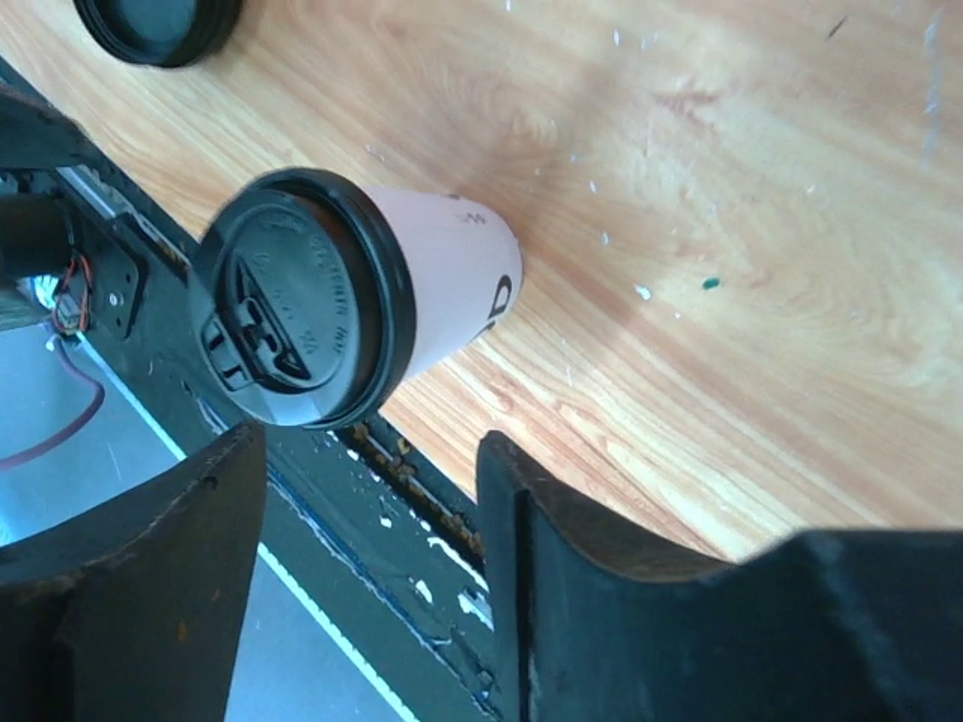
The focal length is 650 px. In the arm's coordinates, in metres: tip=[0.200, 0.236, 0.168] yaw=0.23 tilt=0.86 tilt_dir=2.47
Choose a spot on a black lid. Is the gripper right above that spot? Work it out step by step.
Black lid: at (164, 33)
Going straight down, the gripper lands at: (600, 325)
Offset right in the image ~ -0.234 m
Offset up in the image ~ 0.141 m
Image right, in the arm's axes = (cos(yaw), sin(yaw)) = (cos(0.23), sin(0.23)) = (0.974, 0.228)
Image up, in the arm's axes = (-sin(yaw), cos(yaw)) = (-0.228, 0.974)
Move = offset right * image right + offset up * image up = -0.234 * (0.974, 0.228) + 0.141 * (-0.228, 0.974) = (-0.260, 0.084) m
New position = tip + move = (0.200, 0.236) + (-0.260, 0.084) = (-0.060, 0.320) m
Distance to move = sqrt((-0.260)**2 + 0.084**2) = 0.273 m
Lined up (within 0.02 m)? 0.273 >= 0.02, so no
